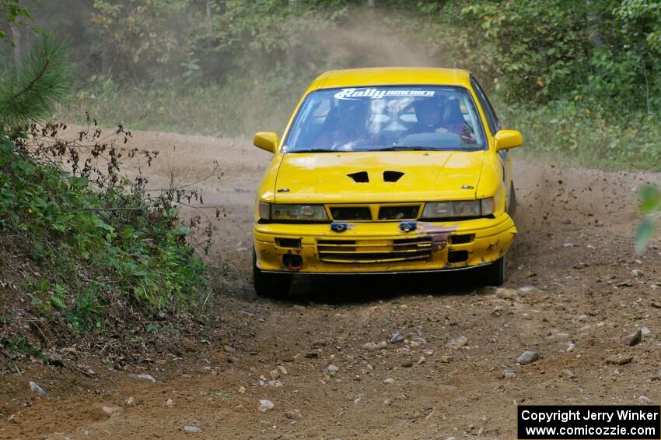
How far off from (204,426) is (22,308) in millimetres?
2310

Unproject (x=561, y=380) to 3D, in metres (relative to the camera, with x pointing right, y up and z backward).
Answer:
(1.21, -0.84, -10.02)

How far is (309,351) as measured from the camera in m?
12.1

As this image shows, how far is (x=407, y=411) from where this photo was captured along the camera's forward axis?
962cm

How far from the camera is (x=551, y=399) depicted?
929 cm

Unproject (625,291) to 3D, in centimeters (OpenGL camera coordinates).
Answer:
(213, -52, -1386)

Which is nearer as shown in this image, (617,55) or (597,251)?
(597,251)

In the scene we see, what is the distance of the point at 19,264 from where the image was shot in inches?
469

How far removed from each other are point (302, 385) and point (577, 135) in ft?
64.8

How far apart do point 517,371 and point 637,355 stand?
0.67 m

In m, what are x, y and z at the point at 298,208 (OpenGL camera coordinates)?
(-0.24, 0.09, -14.03)

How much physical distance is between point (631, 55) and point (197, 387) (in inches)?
1000

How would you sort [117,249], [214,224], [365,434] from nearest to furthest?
[365,434], [117,249], [214,224]

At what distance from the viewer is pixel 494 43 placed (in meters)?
37.8

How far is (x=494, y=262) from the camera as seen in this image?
14469 millimetres

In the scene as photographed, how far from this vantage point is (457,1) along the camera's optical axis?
140ft

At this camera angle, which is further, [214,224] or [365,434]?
[214,224]

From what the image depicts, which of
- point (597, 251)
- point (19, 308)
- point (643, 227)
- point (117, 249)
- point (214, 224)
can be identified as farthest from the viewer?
point (214, 224)

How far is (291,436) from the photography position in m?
8.98

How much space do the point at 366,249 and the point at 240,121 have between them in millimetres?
26307

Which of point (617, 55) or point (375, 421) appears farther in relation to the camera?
point (617, 55)

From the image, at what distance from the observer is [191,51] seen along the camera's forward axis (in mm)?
46719

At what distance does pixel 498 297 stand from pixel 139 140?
19.4 meters
